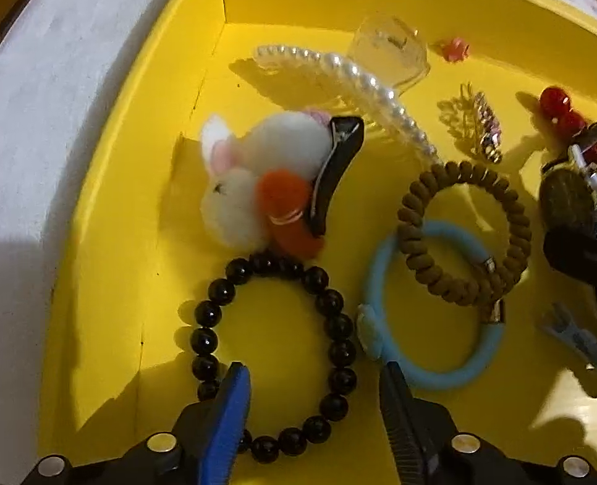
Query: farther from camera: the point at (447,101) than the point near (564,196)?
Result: Yes
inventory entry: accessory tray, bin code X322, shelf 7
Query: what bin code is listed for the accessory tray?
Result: the bin code is X322.
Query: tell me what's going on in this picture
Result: an open gripper is reaching over a yellow tray of hair accessories and jewelry, including a fluffy bunny clip, a black beaded bracelet, a brown coil hair tie and a light blue band.
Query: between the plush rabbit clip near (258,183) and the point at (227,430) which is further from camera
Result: The plush rabbit clip near (258,183)
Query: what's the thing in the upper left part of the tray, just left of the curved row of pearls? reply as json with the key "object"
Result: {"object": "fluffy white bunny hair clip"}
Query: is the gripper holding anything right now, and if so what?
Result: nothing gripped, jaws are open
